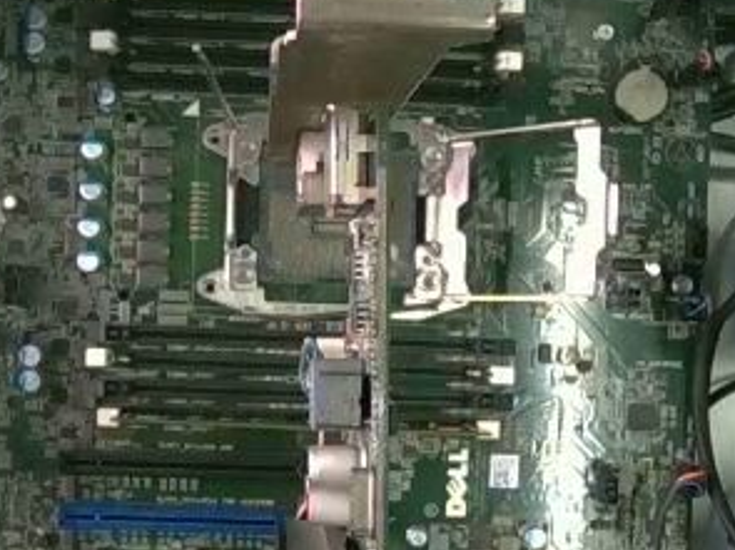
(1) From this vantage point, how far off is the surface at 584,227? Answer in millimetres. No need to be exact. Say it as you would aloud.
Solution: three hundred thirty-six millimetres
(2) what depth is the surface at 265,200 at
Answer in millimetres. No need to be exact. Say it as you would aloud.
Solution: three hundred seventy millimetres
(3) In the actual world, the surface at 584,227 is how far from the surface at 265,200? Answer in millimetres. No need to be exact. Say it as you would aloud.
Solution: one hundred sixteen millimetres
(4) What's the camera's distance to the surface at 469,195? Answer in millimetres. No need to be exact. Say it as you would aloud.
Solution: three hundred seventy-one millimetres
